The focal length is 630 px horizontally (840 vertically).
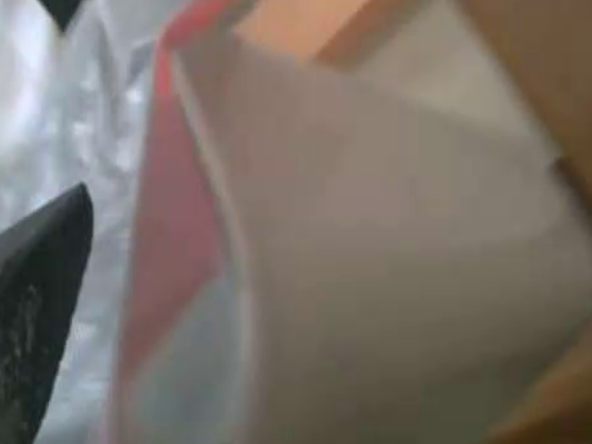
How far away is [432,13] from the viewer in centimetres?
41.1

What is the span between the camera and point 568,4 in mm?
541

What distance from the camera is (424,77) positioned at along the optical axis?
0.44 m

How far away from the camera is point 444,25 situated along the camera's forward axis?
0.41 m

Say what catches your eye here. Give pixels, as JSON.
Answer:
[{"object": "pale trash can", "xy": [373, 288]}]

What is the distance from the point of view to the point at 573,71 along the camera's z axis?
494mm

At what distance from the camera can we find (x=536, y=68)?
433mm

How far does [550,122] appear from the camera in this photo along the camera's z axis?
0.43 metres

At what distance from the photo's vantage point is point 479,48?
1.370ft
